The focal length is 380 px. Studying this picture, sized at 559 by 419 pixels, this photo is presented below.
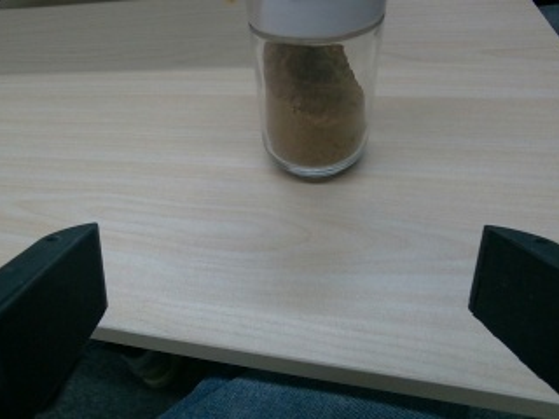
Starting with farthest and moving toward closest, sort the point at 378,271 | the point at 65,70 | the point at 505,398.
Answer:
the point at 65,70, the point at 378,271, the point at 505,398

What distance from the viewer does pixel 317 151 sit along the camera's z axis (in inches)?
7.36

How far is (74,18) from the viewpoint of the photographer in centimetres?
42.0

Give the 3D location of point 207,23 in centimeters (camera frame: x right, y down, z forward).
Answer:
(-7.2, -18.5, 37.1)

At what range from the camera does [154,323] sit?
0.494ft

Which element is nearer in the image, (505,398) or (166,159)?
(505,398)

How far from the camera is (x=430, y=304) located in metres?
0.150

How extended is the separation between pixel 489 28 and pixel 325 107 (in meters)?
0.222

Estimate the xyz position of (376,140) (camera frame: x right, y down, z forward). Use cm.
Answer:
(5.5, -4.0, 22.2)

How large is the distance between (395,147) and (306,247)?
0.280 ft

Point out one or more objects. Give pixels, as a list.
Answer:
- white lid (317,14)

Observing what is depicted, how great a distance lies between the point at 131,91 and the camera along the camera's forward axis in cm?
28.7

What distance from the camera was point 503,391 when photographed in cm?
12.7

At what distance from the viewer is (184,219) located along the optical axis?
0.190 m

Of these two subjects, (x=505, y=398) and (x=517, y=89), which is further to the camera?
(x=517, y=89)

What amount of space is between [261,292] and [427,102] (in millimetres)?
166

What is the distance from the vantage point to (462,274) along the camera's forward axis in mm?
158

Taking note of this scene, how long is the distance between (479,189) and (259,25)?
128mm
